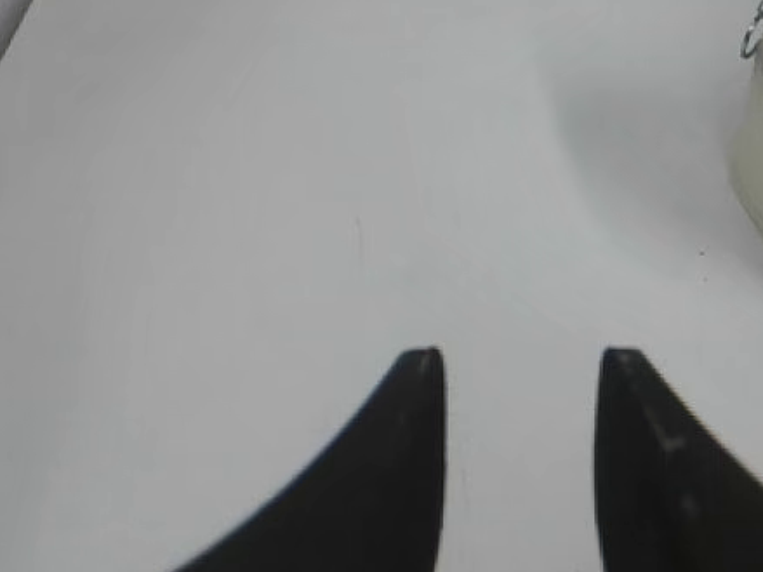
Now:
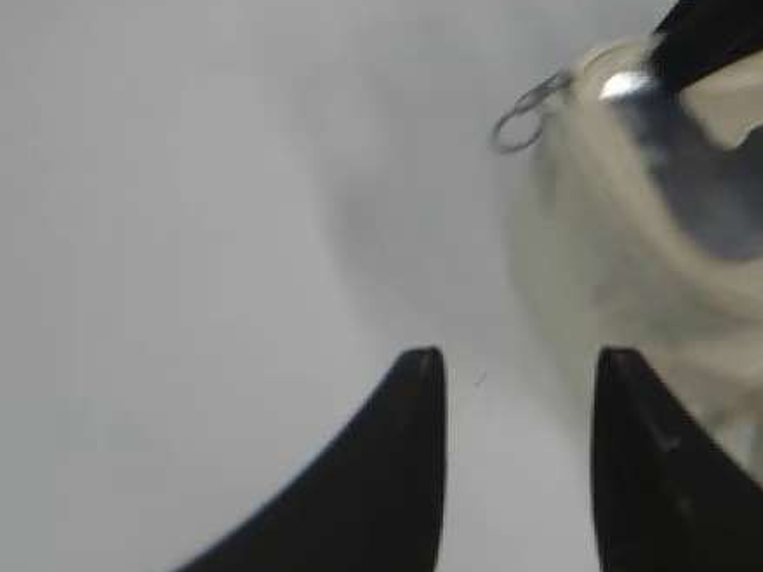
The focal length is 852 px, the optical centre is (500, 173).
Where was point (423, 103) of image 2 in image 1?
[649, 47]
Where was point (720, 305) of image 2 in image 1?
out of view
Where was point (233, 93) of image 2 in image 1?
[483, 34]
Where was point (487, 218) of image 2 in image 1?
[706, 139]
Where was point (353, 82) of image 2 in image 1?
[586, 29]
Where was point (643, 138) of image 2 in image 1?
out of view
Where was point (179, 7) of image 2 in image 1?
out of view
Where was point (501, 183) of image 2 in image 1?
[720, 113]
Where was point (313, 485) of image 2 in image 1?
on the gripper
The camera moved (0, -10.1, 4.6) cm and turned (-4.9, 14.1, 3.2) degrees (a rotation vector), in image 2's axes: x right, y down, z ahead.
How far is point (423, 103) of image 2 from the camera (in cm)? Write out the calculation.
In image 1: (649, 47)
Lens distortion: small
With the camera's turn undone = (649, 47) rotated by (4.9, -14.1, -3.2) degrees = (429, -29)
Disparity in y = -29 − 103 = -132 px
Pixels from centre = -29 − 173 = -202 px
Depth = (focal length × move down − pixels from centre × move ahead) / disparity = (852 × (-10.1) − (-202) × 4.6) / (-132) = (-8605.2 − (-929.2)) / (-132) = -7676 / (-132) = 58.2 cm
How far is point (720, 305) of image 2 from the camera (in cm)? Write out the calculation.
In image 1: out of view, so can't triangulate
Estimated depth ≈ 33.5 cm
